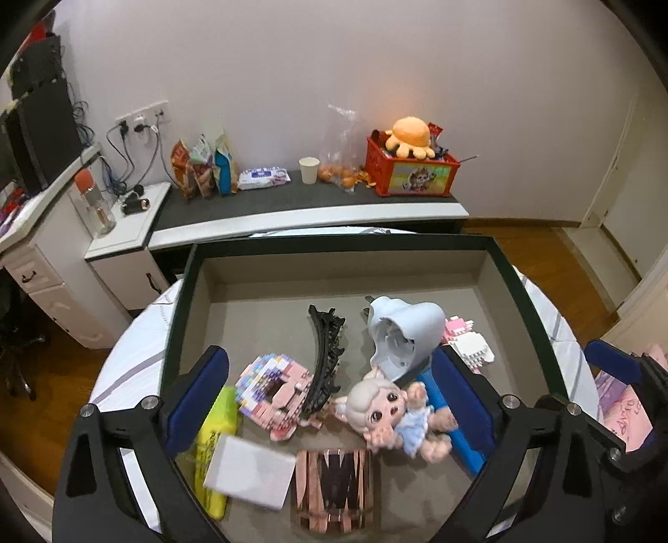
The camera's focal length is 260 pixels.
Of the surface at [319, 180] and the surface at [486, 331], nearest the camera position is the surface at [486, 331].
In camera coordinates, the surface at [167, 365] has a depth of 129 mm.
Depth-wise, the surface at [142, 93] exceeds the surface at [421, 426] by 456 mm.
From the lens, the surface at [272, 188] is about 911 mm away.
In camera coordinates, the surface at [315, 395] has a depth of 151 mm.
